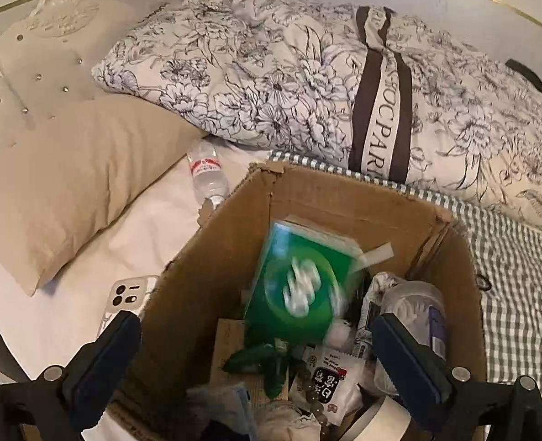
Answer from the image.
> How far is the white phone at column 126, row 298 to the cardboard box at column 202, row 269?
1) 103 cm
2) 17 cm
3) 31 cm
4) 57 cm
2)
> Let me know the depth of the blurred green tissue pack at column 303, row 282.
1) 99 cm
2) 37 cm
3) 23 cm
4) 61 cm
3)
> Please compute the straight-line distance between the floral duvet at column 334, row 94 and the beige pillow at column 60, row 190.
1) 90 cm
2) 51 cm
3) 29 cm
4) 17 cm
2)
